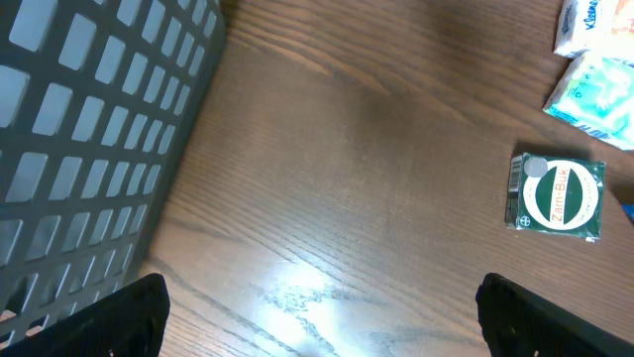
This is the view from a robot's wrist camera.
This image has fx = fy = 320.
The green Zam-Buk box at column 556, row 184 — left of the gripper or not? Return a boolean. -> False
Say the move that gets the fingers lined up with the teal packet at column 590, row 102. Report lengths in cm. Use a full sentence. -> For a straight-on approach to the teal packet at column 590, row 102, shift the end effector 21.6 cm right and 1.6 cm up.
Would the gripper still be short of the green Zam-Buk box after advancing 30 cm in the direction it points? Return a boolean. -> False
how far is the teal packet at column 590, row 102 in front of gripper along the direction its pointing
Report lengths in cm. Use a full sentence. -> The teal packet at column 590, row 102 lies ahead of the gripper tips, along the gripper axis, by 18.4 cm.
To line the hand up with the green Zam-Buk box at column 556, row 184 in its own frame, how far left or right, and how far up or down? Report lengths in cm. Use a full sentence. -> The alignment correction needed for the green Zam-Buk box at column 556, row 184 in the gripper's frame is 19.1 cm right and 4.5 cm down.
